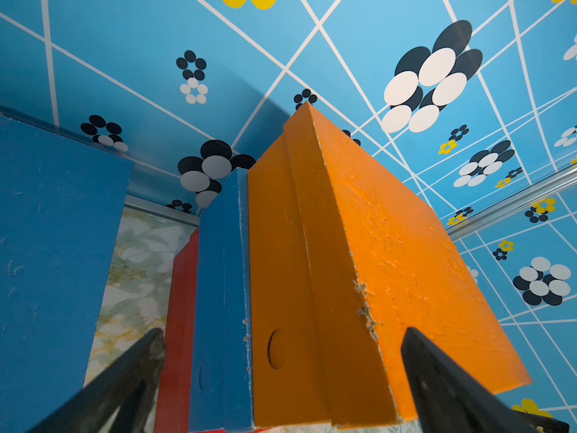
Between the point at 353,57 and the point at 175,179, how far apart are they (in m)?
0.36

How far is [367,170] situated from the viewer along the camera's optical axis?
277 mm

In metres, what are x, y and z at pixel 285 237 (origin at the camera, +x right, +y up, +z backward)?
(-0.002, -0.017, -0.218)

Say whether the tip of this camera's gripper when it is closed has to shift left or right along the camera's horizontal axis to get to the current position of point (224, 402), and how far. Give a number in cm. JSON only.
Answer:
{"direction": "left", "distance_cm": 5.2}

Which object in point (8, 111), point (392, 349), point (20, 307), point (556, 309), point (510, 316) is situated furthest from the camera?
point (510, 316)

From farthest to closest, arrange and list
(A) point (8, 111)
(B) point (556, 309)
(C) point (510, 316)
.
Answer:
(C) point (510, 316)
(B) point (556, 309)
(A) point (8, 111)

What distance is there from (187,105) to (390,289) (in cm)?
35.1

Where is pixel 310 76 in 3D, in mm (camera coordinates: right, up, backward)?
(32, 196, -353)

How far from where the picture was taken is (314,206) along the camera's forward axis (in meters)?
0.20

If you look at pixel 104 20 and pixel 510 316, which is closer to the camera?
pixel 104 20

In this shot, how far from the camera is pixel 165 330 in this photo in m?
0.38

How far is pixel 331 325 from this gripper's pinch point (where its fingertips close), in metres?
0.07

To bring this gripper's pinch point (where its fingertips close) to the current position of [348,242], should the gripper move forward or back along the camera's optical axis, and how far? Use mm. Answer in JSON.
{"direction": "forward", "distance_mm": 68}

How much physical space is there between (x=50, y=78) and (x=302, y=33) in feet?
1.08

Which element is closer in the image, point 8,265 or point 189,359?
point 8,265

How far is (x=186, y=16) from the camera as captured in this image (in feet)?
0.89

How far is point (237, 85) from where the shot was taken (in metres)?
0.34

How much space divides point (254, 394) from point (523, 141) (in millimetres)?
713

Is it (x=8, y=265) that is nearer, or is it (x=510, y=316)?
(x=8, y=265)

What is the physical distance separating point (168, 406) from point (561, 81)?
2.590ft

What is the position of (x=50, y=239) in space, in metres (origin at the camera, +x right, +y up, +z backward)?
(-0.247, -0.022, -0.242)

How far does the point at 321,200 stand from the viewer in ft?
0.64

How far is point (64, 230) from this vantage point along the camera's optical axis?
253 mm

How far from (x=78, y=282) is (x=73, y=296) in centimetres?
1.4

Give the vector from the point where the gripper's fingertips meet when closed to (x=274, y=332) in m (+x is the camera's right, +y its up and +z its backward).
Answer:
(-0.008, -0.041, -0.100)

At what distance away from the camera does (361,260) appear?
16.6 centimetres

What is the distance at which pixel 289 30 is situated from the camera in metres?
0.30
